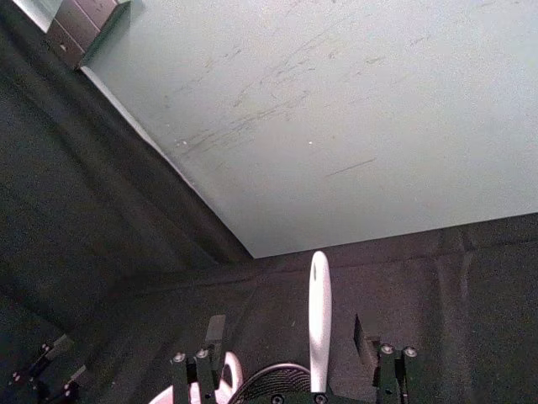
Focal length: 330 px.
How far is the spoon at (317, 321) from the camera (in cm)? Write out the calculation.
Real size ≈ 1.2 cm
Edge pixels: (308, 321), (331, 321)
Size in pixels = 331 - 308 = 23 px
Distance from the camera = focal length × real size / size in pixels = 330 × 1.2 / 23 = 17.2 cm
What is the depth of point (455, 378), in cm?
25.6
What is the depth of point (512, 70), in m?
0.514
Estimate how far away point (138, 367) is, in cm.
52.8
